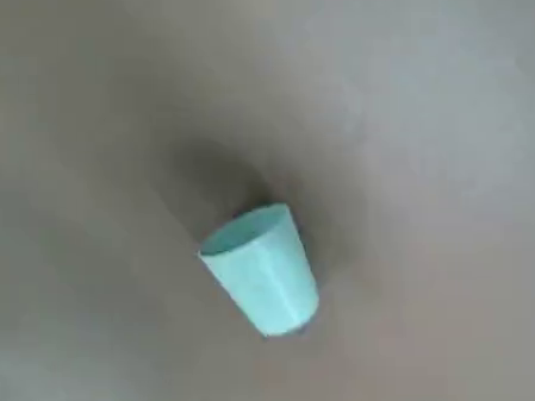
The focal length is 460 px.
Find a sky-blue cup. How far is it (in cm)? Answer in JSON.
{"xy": [254, 254], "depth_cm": 31.8}
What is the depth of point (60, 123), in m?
0.364
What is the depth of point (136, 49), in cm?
34.1
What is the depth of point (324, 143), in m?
0.357
